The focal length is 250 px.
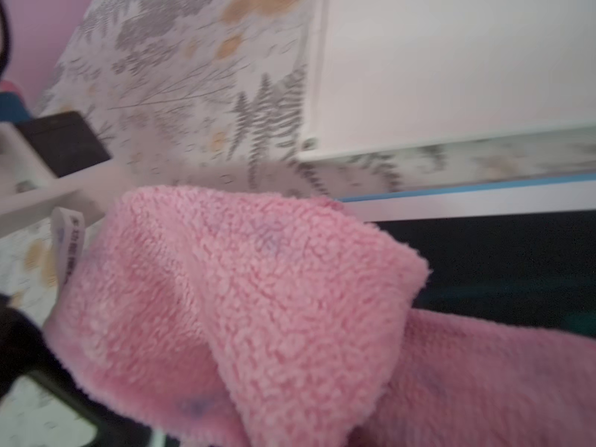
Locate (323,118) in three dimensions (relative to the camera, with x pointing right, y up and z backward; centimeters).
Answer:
(1.4, 5.5, -14.3)

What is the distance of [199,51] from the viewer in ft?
0.68

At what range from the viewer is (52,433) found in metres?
0.15

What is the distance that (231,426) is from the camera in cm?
6.0

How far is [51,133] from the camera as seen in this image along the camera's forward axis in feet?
0.37

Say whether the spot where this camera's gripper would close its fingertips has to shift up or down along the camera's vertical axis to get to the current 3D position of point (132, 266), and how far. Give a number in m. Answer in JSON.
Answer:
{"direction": "up", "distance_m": 0.037}

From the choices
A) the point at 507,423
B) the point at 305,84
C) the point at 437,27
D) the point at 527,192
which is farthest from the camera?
the point at 305,84

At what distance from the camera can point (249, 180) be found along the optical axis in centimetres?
15.7

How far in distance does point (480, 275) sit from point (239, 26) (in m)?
0.23

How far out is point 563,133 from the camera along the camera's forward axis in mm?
112

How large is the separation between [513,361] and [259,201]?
3.40 inches

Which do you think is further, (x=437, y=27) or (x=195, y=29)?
(x=195, y=29)

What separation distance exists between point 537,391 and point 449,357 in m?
0.02

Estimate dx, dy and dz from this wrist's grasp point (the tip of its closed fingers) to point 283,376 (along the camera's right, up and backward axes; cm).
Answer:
(0.7, 1.8, 3.8)

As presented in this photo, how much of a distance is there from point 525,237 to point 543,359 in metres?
0.04

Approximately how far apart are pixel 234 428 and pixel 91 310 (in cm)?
5.3

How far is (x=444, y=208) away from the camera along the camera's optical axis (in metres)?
0.11

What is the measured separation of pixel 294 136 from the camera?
0.508ft

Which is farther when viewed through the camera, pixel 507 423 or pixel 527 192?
pixel 527 192

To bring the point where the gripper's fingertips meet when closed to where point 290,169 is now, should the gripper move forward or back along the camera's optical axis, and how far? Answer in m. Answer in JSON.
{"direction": "forward", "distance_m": 0.054}

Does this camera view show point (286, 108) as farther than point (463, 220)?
Yes

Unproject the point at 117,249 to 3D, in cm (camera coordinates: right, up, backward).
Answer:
(-5.9, -0.8, -7.5)

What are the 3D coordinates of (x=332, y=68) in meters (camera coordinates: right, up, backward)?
(0.019, 0.085, -0.150)

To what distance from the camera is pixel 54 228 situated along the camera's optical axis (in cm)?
10.4

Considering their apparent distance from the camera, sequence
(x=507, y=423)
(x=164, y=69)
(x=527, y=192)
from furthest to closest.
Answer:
(x=164, y=69) → (x=527, y=192) → (x=507, y=423)

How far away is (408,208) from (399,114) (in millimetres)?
47

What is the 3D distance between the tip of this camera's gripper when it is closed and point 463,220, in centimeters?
9.0
